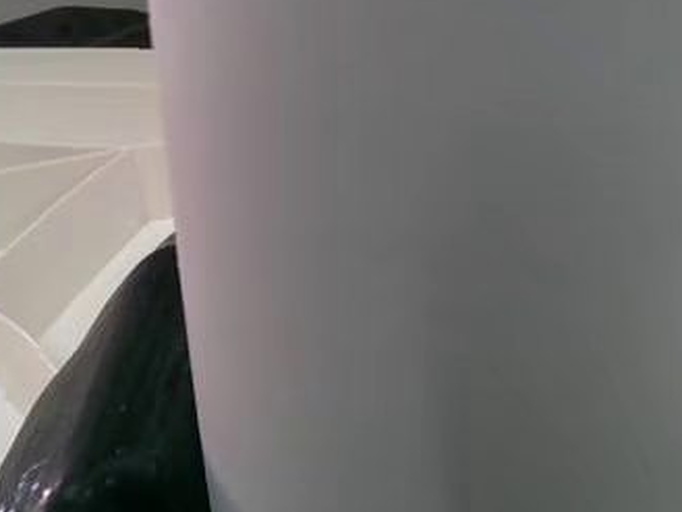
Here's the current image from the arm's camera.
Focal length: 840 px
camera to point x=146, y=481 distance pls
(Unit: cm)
About 5.7 cm from the camera.
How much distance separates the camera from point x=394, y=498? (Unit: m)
I'd estimate 0.056 m.
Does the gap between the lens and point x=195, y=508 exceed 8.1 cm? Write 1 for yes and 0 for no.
0
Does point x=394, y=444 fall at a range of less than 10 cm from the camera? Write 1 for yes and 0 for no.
1
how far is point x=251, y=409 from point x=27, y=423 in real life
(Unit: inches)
Best guess: 0.7 in.
